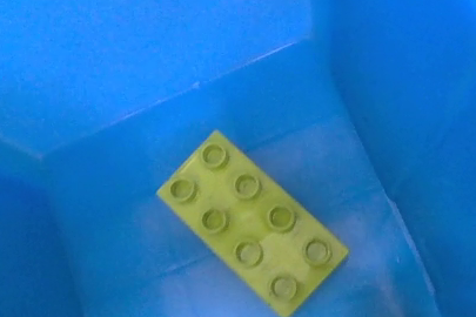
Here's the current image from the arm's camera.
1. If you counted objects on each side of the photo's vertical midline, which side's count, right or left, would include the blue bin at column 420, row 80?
right
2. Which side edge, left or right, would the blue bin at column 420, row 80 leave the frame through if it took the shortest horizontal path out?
right
